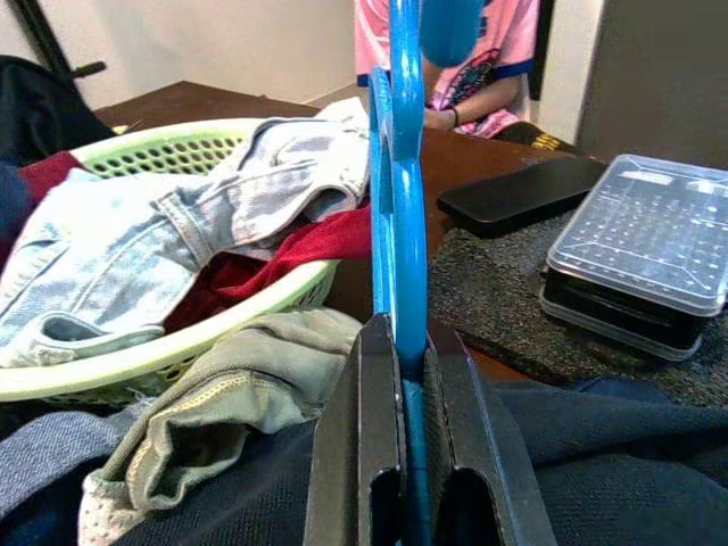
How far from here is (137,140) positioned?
15.51 inches

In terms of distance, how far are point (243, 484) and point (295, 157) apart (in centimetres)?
17.7

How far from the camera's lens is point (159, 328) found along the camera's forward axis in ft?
0.701

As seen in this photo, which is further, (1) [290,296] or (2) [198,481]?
(1) [290,296]

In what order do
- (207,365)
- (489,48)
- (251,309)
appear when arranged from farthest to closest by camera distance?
(489,48) > (251,309) > (207,365)

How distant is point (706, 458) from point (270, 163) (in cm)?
24.2

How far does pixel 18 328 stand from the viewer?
19.5 centimetres

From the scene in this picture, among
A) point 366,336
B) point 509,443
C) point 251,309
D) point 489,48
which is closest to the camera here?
point 509,443

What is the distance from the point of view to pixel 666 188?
11.88 inches

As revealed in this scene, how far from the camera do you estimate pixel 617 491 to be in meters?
0.128

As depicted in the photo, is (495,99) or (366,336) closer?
(366,336)

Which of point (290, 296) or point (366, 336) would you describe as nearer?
point (366, 336)

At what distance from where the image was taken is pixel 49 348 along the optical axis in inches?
7.15

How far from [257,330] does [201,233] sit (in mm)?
101

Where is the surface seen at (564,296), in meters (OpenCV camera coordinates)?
(0.113, 0.015, 0.262)

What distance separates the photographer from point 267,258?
0.846 ft

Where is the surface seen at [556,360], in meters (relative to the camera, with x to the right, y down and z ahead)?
(0.106, 0.050, 0.255)

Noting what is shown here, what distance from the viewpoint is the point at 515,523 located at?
6.1 cm

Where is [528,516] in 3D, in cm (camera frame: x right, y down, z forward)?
(2.1, 3.2, 6.0)

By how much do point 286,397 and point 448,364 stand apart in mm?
96

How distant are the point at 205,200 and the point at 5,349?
0.382ft

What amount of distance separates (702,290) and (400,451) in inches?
8.97

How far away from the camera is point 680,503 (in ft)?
0.421
